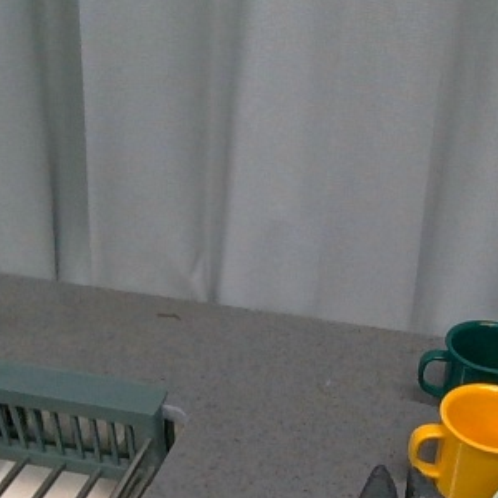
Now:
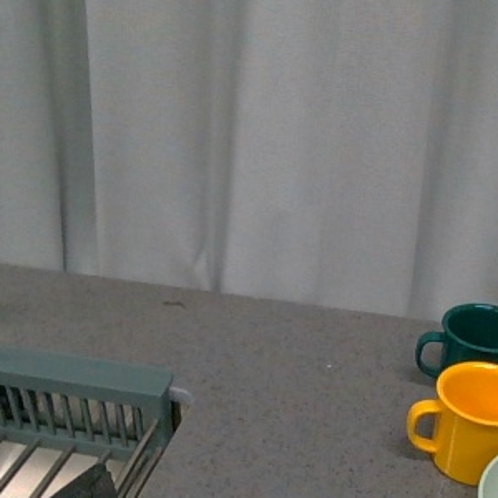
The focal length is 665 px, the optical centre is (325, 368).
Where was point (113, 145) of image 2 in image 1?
[107, 152]
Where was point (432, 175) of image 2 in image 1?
[436, 185]
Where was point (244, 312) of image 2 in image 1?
[241, 325]
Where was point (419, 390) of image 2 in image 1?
[421, 410]
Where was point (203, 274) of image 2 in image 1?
[199, 285]
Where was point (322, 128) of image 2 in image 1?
[323, 137]
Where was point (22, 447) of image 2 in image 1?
[11, 464]
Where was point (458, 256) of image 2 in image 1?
[462, 269]
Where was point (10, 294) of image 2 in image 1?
[1, 304]
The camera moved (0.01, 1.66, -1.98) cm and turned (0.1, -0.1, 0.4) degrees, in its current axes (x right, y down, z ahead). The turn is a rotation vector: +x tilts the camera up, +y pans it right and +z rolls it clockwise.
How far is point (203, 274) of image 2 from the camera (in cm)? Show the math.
Same point in image 1: (199, 285)
Lens distortion: small
Without the rotation = (199, 285) rotated by (-0.1, 0.1, -0.4) degrees = (200, 287)
Shift in y = 287 - 274 = 13 px
Pixels from centre = 287 - 368 = -81 px
Depth = (focal length × move down - pixels from centre × move ahead) / shift = (665 × 1.66 - (-81) × (-1.98)) / 13 = (1103.9 - 160.38) / 13 = 943.52 / 13 = 72.6 cm
